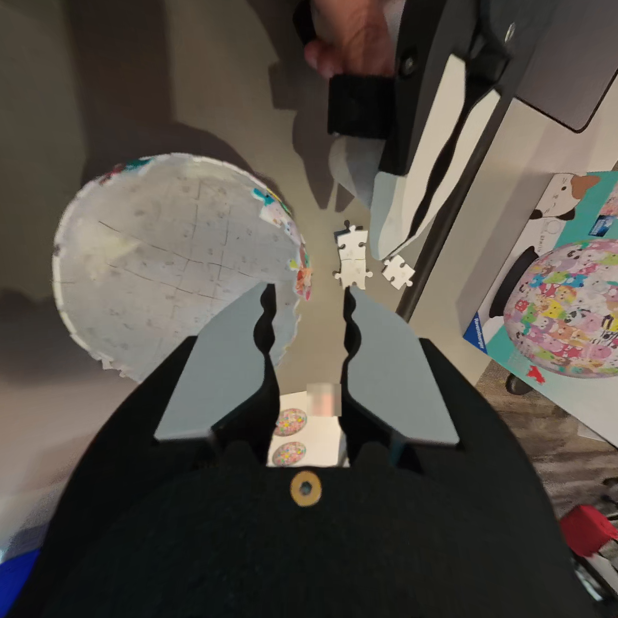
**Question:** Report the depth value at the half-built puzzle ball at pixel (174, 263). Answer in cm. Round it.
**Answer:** 20

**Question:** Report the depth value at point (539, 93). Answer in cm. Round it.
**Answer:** 22

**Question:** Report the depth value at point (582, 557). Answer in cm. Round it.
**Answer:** 284

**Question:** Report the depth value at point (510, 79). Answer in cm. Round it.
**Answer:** 13

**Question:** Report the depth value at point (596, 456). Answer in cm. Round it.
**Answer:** 233

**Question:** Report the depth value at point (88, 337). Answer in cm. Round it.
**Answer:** 13

